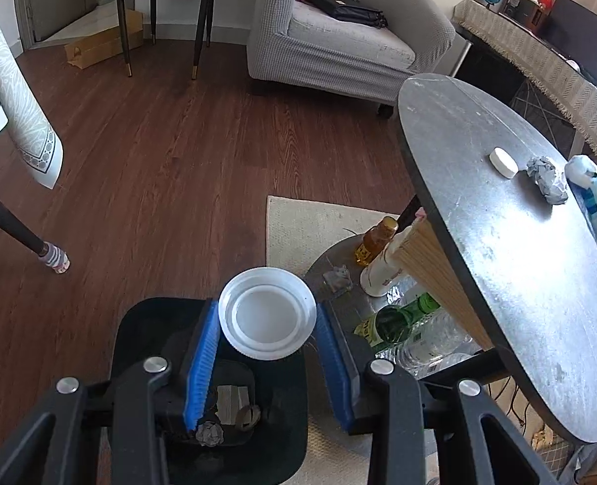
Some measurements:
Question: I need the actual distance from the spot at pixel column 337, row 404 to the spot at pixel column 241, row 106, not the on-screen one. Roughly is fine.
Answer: Measured point to point, the spot at pixel column 337, row 404 and the spot at pixel column 241, row 106 are 1124 millimetres apart.

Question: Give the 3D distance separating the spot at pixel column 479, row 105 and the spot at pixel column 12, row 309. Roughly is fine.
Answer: As the crow flies, the spot at pixel column 479, row 105 to the spot at pixel column 12, row 309 is 976 millimetres.

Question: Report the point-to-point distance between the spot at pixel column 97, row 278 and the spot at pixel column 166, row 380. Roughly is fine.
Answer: The real-world distance between the spot at pixel column 97, row 278 and the spot at pixel column 166, row 380 is approximately 657 millimetres.

